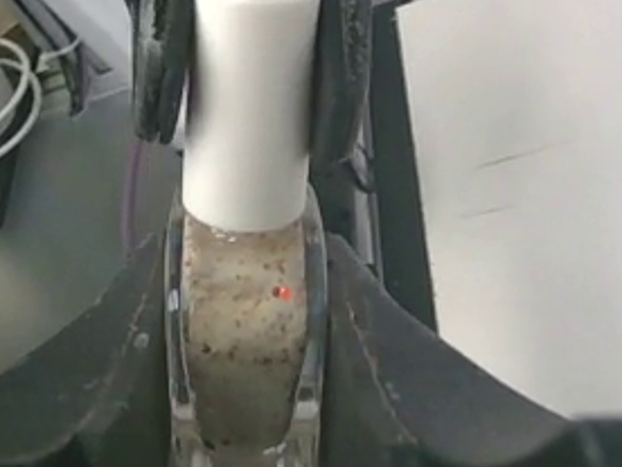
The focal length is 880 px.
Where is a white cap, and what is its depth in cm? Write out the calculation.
Position in the image: (246, 138)
Edges: (190, 94), (307, 102)
Span in pixels = √((307 − 190)² + (102 − 94)²) = 117 px
Physical span ≈ 1.4 cm
Depth = focal length × physical span ÷ span in pixels = 880 × 1.4 ÷ 117 = 10.5 cm
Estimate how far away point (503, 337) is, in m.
0.521
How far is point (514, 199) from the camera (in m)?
0.584
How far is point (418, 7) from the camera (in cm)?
76.4
